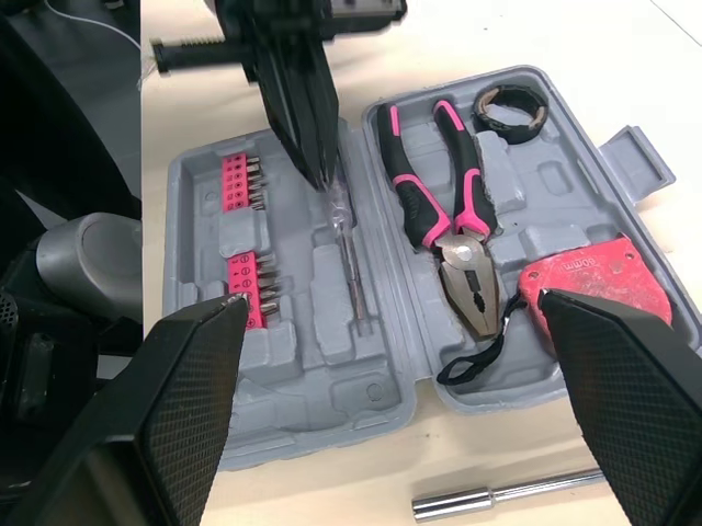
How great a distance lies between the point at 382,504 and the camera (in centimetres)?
19.2

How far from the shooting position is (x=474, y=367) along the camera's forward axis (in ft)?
0.640

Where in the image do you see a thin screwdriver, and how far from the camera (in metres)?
(348, 258), 0.230 metres

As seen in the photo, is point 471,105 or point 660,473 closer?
point 660,473

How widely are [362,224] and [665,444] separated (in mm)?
187

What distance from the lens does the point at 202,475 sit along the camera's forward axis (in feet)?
0.235

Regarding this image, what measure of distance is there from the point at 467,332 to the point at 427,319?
0.020 m

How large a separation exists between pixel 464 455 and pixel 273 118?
0.178 m

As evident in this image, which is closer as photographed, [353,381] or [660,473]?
[660,473]

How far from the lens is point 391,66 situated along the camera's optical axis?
33.0 cm

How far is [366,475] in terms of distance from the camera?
19.7 centimetres

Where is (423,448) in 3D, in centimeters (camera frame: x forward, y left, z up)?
(19.9, -3.3, -8.4)

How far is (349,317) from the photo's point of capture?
216 mm

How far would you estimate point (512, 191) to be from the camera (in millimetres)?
232

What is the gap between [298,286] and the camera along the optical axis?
0.233 metres

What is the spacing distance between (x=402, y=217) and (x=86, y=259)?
0.266 metres

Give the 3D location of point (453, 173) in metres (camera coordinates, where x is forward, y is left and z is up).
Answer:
(0.252, -0.059, 0.054)

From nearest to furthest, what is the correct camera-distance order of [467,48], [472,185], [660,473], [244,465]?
1. [660,473]
2. [244,465]
3. [472,185]
4. [467,48]
